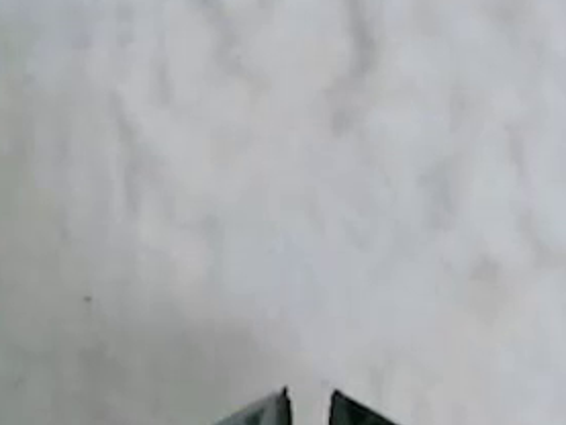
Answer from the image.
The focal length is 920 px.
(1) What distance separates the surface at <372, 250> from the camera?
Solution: about 0.165 m
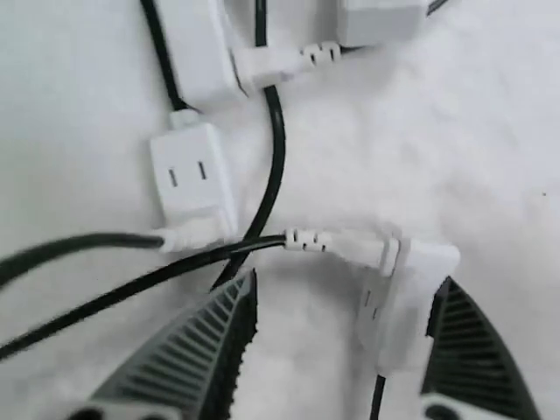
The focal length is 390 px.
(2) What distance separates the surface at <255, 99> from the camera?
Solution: about 0.168 m
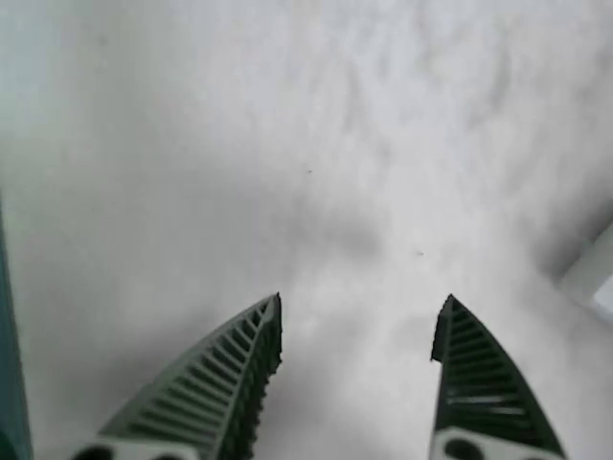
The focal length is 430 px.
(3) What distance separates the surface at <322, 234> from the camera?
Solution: about 0.157 m
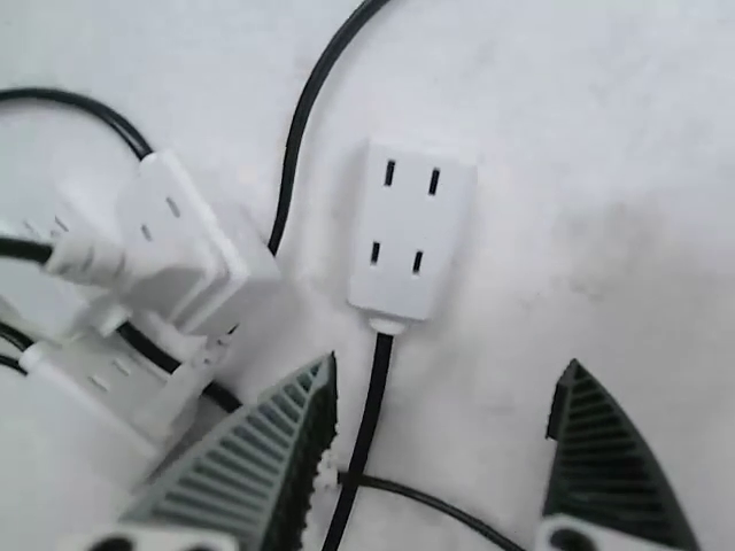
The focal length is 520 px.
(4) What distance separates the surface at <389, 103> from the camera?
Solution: about 0.152 m
